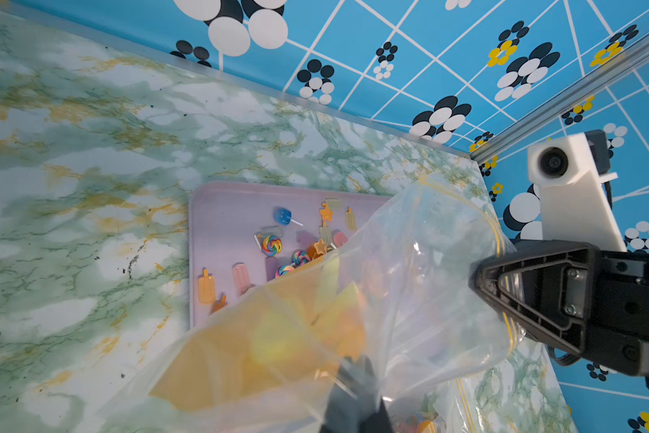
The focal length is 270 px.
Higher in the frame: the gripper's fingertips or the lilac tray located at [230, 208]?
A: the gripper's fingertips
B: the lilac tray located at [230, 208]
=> B
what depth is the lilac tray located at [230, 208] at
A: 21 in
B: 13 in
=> B
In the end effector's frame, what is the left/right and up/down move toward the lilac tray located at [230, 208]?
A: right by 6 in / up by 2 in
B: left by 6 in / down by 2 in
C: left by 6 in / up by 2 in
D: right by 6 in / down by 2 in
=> B
